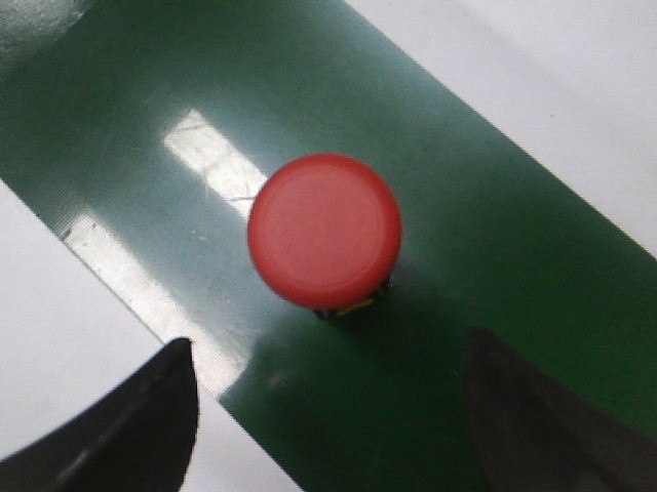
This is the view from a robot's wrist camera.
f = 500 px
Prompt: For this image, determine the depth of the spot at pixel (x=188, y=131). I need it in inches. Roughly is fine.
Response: 8 in.

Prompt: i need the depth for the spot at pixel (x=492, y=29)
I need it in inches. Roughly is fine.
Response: 11 in.

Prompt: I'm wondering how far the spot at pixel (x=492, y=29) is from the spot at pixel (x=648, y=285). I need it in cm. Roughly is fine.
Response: 16 cm.

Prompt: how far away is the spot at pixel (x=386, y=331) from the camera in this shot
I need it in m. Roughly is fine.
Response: 0.19 m.

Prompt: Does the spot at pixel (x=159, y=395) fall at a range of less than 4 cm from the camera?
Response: No.

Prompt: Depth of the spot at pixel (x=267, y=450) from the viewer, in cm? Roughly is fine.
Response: 19 cm.

